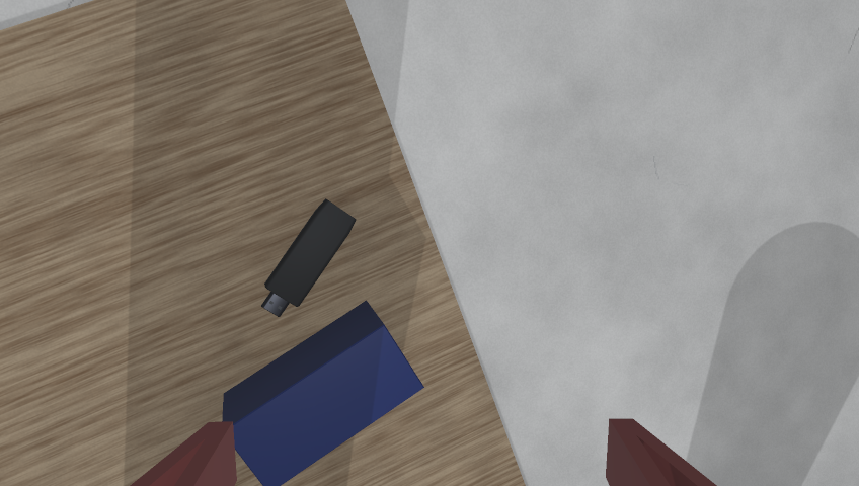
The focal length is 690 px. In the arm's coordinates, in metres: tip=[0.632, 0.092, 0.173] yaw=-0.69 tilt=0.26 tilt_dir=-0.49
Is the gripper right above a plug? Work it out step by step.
Plug: pixel (307, 257)
Going straight down, the gripper lands at: (327, 283)
Error right in the image ≈ -0.007 m
Error up in the image ≈ 0.012 m
Image right, in the arm's axes = (cos(yaw), sin(yaw)) = (cos(-0.69), sin(-0.69)) = (0.771, -0.637)
Image up, in the arm's axes = (-sin(yaw), cos(yaw)) = (0.637, 0.771)
Move = error right × image right + error up × image up = -0.007 × (0.771, -0.637) + 0.012 × (0.637, 0.771) = (0.002, 0.014) m
New position = tip + move = (0.632, 0.092) + (0.002, 0.014) = (0.634, 0.106) m
Distance to move = √(0.002² + 0.014²) = 0.014 m
Lined up (within 0.02 m)? 0.014 < 0.02, so yes
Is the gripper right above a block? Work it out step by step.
Block: pixel (318, 396)
Going straight down, the gripper lands at: (327, 283)
Error right in the image ≈ -0.009 m
Error up in the image ≈ -0.030 m
Image right, in the arm's axes = (cos(yaw), sin(yaw)) = (cos(-0.69), sin(-0.69)) = (0.771, -0.637)
Image up, in the arm's axes = (-sin(yaw), cos(yaw)) = (0.637, 0.771)
Move = error right × image right + error up × image up = -0.009 × (0.771, -0.637) + (-0.030) × (0.637, 0.771) = (-0.026, -0.017) m
New position = tip + move = (0.632, 0.092) + (-0.026, -0.017) = (0.606, 0.075) m
Distance to move = √((-0.026)² + (-0.017)²) = 0.031 m
Lined up (within 0.02 m)? 0.031 ≥ 0.02, so no
